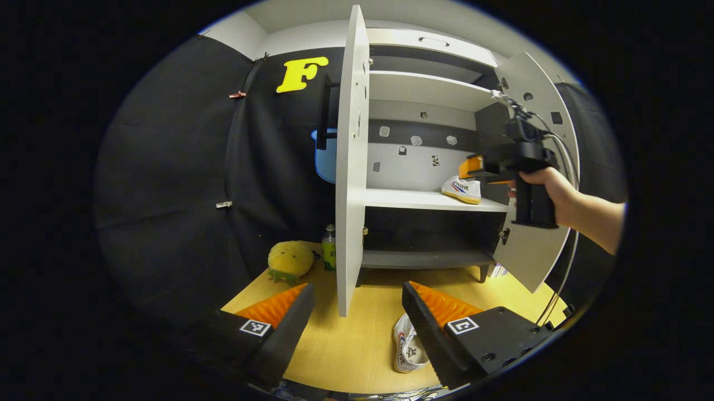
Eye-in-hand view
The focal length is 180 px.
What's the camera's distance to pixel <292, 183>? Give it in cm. Around 81.8 cm.
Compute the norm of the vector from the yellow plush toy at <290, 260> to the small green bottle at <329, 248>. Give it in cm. Around 15.3 cm.
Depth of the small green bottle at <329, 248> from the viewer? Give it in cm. Around 60.6 cm.
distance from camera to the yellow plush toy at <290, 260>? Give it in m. Around 0.506 m.
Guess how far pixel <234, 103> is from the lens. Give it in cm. Around 62.3 cm.
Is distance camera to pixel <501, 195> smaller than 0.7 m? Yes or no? Yes.
